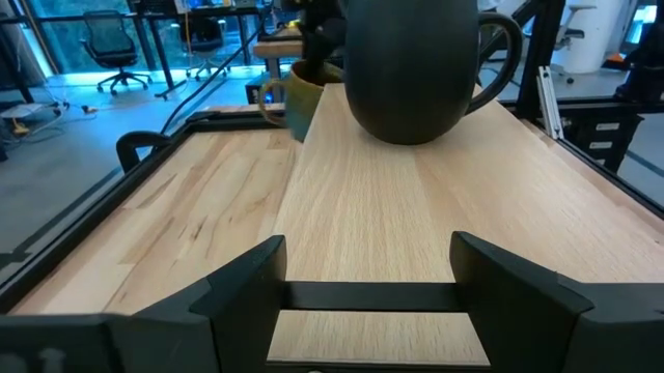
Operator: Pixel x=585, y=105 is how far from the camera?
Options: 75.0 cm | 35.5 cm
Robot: 75.0 cm
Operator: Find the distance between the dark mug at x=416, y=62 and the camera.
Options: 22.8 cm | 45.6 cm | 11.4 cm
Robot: 22.8 cm
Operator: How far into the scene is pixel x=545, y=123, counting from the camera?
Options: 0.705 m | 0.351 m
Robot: 0.705 m
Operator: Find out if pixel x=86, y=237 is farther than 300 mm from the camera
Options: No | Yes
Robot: Yes
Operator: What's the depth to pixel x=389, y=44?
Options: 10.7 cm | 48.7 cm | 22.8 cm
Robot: 22.8 cm
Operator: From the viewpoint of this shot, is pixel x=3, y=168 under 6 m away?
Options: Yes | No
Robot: Yes
